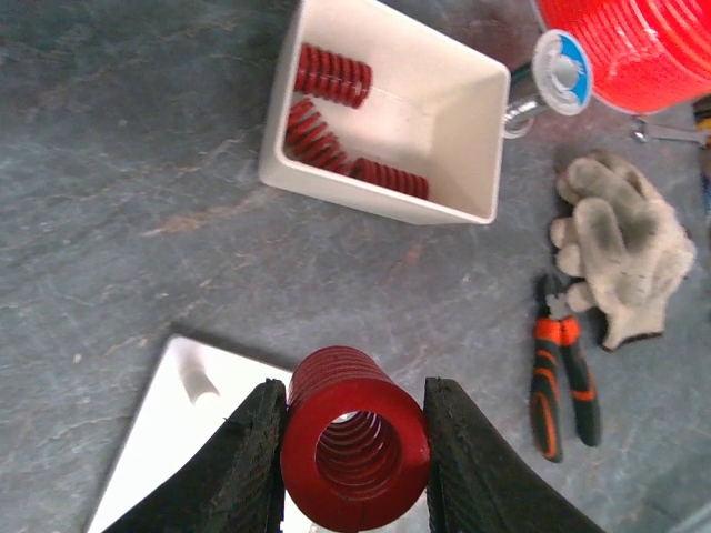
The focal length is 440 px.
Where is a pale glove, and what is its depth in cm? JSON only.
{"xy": [623, 241], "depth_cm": 38.0}
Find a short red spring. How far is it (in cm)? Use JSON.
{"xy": [327, 74], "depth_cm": 27.8}
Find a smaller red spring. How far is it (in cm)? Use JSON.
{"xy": [367, 171], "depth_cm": 28.5}
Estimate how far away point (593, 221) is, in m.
0.38
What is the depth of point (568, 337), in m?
0.38
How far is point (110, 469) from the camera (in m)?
0.24
